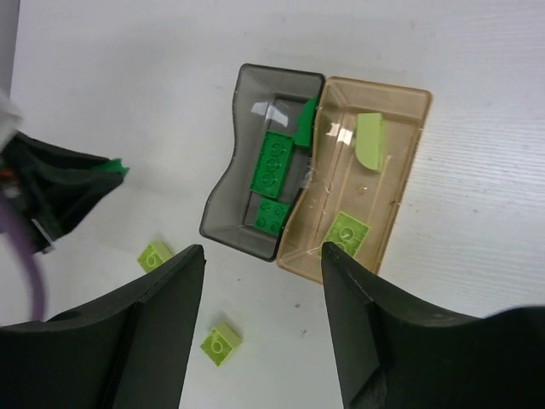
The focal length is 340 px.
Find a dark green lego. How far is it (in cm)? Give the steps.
Position in the image: (271, 215)
Edge pixels: (265, 232), (275, 202)
Size in pixels = sqrt((275 - 265)^2 + (232 - 202)^2) = 32 px
Physical size: about 3.1 cm
Depth = focal length * physical size / size in pixels = 340 * 3.1 / 32 = 32.9 cm
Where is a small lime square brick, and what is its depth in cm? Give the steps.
Position in the image: (156, 253)
Edge pixels: (139, 264), (166, 246)
Size in pixels = sqrt((166 - 139)^2 + (264 - 246)^2) = 32 px
Physical size: about 3.8 cm
Depth = focal length * physical size / size in pixels = 340 * 3.8 / 32 = 40.4 cm
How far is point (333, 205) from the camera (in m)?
0.326
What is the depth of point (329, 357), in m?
0.328
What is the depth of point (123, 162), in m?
0.437
